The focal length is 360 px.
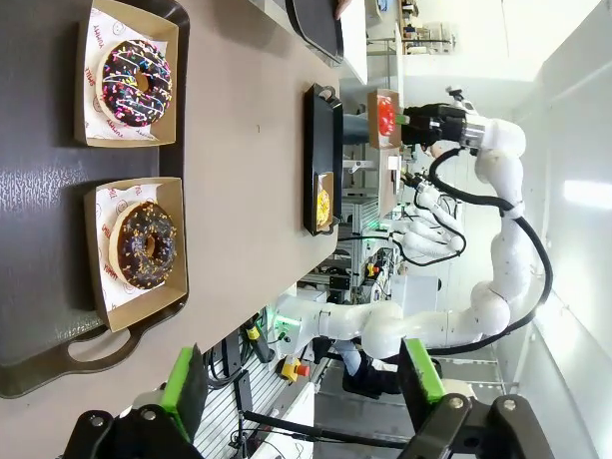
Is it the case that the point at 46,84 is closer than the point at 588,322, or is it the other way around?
the point at 46,84

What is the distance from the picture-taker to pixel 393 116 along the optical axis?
80.3cm

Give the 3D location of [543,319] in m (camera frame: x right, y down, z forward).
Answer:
(2.287, 0.866, 2.874)

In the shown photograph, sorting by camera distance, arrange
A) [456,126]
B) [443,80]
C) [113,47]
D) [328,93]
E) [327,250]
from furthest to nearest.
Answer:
1. [443,80]
2. [327,250]
3. [328,93]
4. [456,126]
5. [113,47]

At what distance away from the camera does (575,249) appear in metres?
2.367

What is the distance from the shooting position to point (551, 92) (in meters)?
2.741

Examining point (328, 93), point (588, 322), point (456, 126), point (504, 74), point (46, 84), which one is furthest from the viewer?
point (504, 74)

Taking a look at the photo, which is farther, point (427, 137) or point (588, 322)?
point (588, 322)

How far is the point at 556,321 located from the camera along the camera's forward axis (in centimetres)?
257.6

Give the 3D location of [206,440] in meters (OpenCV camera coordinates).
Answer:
(-0.251, 0.527, 0.773)

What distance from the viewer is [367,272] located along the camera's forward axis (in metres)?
2.771

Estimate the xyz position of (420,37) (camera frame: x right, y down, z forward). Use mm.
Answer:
(1414, -2380, 3875)

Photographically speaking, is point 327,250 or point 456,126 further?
point 327,250

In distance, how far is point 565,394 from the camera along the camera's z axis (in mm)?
2155

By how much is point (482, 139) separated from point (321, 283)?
2.042 meters

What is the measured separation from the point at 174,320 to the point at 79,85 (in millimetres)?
321

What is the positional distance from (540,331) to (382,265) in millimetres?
1783

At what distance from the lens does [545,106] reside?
2915 mm

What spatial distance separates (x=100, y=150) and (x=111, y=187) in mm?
44

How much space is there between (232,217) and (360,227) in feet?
6.862

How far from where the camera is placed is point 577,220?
2343mm

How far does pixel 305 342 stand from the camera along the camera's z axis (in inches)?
44.65

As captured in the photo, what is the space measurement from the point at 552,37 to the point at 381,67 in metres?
2.484
